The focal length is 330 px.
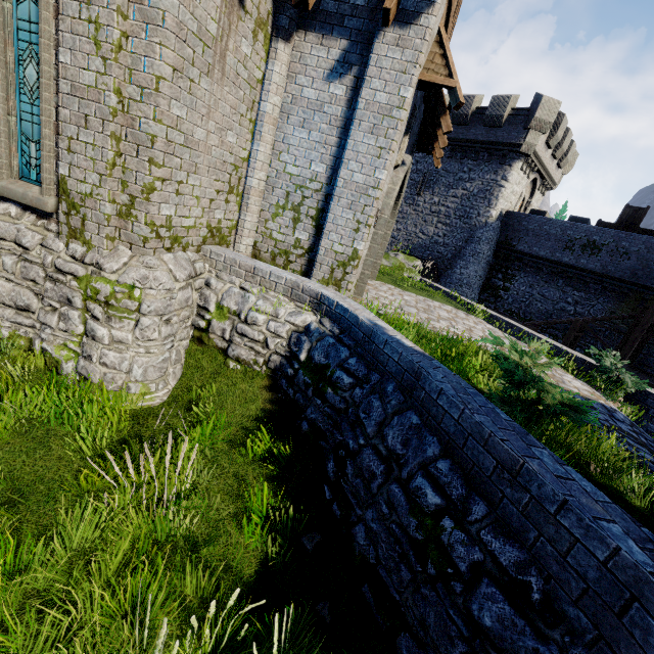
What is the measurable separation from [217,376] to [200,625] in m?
3.66

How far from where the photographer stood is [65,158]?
198 inches

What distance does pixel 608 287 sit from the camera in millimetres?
20250

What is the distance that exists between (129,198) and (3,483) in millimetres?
4133

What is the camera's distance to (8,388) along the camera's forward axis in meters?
5.25

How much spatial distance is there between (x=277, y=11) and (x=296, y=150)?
241 centimetres

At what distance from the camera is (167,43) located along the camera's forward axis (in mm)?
4453

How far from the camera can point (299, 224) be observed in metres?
7.65

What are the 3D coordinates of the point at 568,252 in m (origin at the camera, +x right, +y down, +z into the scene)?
(15.90, -4.87, 21.52)

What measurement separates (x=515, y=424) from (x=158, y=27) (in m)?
6.54

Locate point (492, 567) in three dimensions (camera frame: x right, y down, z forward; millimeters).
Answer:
(1314, 1916, 2604)

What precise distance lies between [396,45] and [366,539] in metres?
8.03

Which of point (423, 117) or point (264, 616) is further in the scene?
point (423, 117)

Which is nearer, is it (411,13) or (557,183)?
(411,13)

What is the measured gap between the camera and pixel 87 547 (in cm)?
354

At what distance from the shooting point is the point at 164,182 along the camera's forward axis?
17.1 ft

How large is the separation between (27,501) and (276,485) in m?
2.81

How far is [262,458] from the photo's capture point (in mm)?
5023

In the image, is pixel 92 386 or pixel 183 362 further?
pixel 183 362

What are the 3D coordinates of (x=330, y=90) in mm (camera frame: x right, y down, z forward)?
(74, -4883, 6750)

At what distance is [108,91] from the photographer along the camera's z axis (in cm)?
457

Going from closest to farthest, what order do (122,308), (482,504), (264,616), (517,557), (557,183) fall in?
(517,557)
(482,504)
(264,616)
(122,308)
(557,183)

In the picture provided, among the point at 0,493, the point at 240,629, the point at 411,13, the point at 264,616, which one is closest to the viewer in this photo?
the point at 240,629
